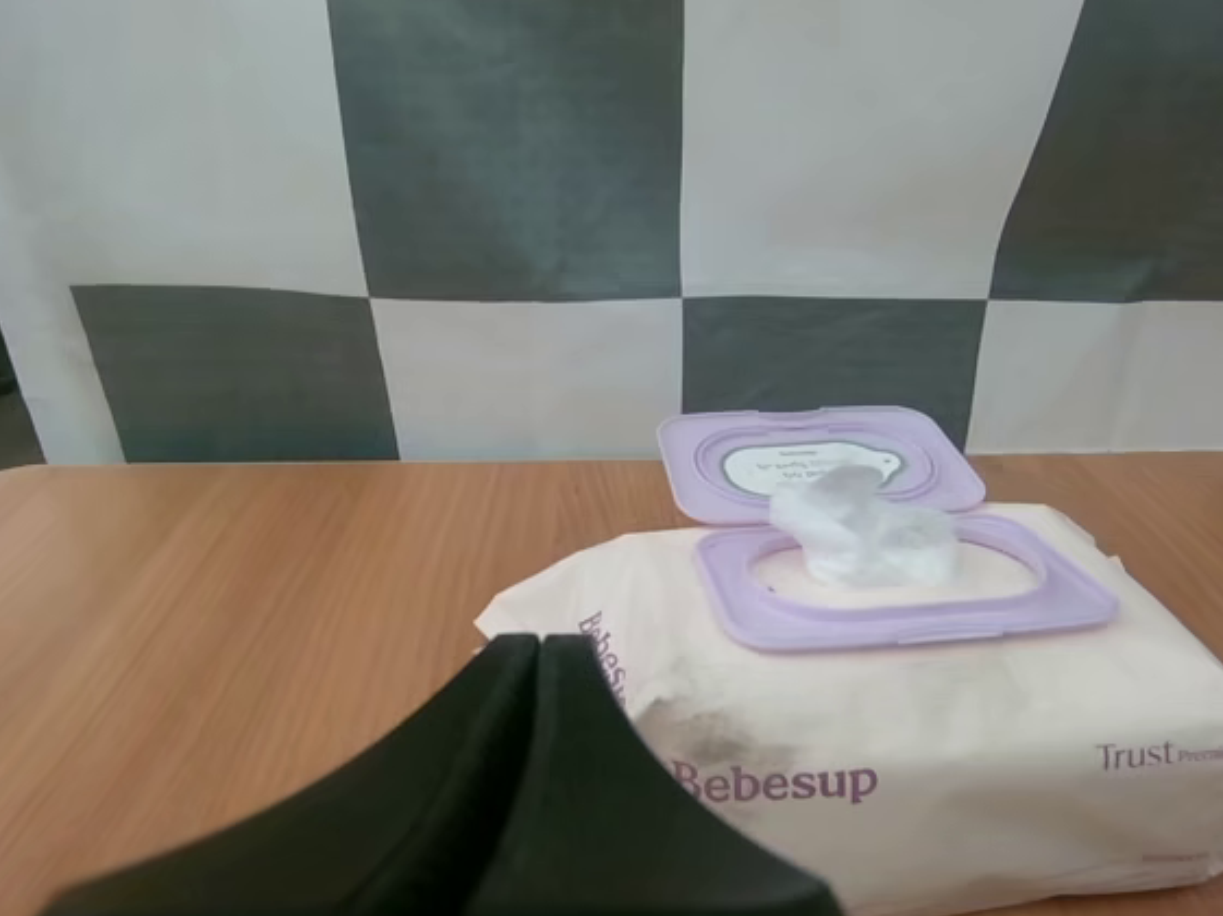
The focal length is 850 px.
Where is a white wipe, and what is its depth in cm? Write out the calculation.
Location: (862, 535)
Endpoints: (777, 529), (954, 523)
Apparent span = √((954 - 777)² + (529 - 523)²) = 177 px
True span ≈ 5.1 cm
Distance = focal length × true span / apparent span = 850 × 5.1 / 177 = 24.5 cm
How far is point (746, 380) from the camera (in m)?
0.45
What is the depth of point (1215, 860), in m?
0.22
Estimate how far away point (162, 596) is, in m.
0.34
